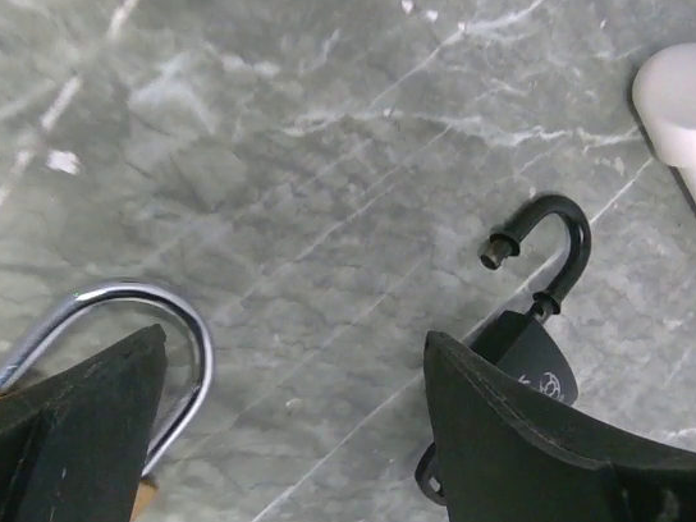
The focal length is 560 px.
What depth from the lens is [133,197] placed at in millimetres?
158

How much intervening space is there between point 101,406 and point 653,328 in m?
0.287

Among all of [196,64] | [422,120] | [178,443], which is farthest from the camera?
[422,120]

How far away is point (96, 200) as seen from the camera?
0.153 meters

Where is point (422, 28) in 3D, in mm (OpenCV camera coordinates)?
(25, -80, 195)

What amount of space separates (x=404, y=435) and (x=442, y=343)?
4.32 inches

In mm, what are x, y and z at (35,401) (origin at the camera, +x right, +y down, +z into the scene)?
(-53, 24, 90)

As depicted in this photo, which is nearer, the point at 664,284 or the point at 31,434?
the point at 31,434

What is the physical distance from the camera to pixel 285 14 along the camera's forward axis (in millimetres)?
170

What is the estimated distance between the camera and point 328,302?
0.198 metres

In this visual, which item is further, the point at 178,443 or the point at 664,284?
the point at 664,284

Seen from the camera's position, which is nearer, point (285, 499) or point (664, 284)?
point (285, 499)

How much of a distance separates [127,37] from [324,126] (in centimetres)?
6.5

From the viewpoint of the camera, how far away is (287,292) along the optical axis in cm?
18.9

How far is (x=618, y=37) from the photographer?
243mm

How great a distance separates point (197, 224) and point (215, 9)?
6.3cm

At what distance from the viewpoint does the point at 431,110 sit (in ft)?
0.668

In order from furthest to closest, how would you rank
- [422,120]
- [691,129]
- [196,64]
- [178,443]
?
[691,129] > [422,120] > [178,443] > [196,64]

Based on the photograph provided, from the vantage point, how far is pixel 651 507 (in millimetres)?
50

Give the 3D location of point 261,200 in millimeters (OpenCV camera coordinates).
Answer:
(-28, -20, 178)

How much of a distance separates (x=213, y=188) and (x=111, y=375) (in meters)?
0.077

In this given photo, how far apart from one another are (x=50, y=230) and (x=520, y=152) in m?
0.175

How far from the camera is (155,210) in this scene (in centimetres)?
16.2
